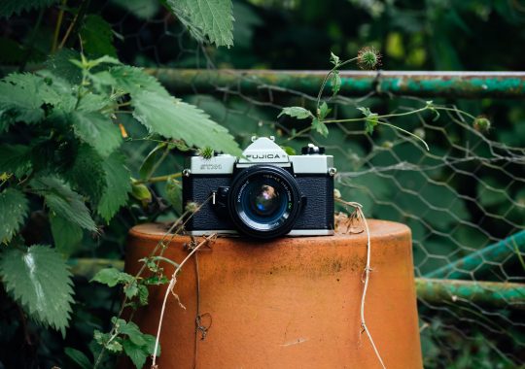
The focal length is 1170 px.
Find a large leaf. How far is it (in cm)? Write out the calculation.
Pixel: (170, 112)
Edge pixels: (110, 72), (238, 154)
Size in the image = √((238 - 110)² + (154 - 72)²) = 152 px
Physical size ≈ 12.0 cm
Distance = focal length · physical size / size in the image = 1170 · 12.0 / 152 = 92.4 cm
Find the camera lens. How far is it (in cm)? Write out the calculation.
Pixel: (264, 201)
Edge pixels: (262, 165), (266, 238)
Size in the image = √((266 - 262)² + (238 - 165)²) = 73 px
Physical size ≈ 6.4 cm
Distance = focal length · physical size / size in the image = 1170 · 6.4 / 73 = 102.6 cm
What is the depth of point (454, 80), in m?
1.29
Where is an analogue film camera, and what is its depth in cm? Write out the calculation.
Pixel: (262, 191)
Edge pixels: (183, 193), (332, 191)
Size in the image = √((332 - 183)² + (193 - 191)²) = 149 px
Physical size ≈ 13.3 cm
Distance = focal length · physical size / size in the image = 1170 · 13.3 / 149 = 104.4 cm
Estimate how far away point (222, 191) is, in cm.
104.2
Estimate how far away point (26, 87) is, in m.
0.94
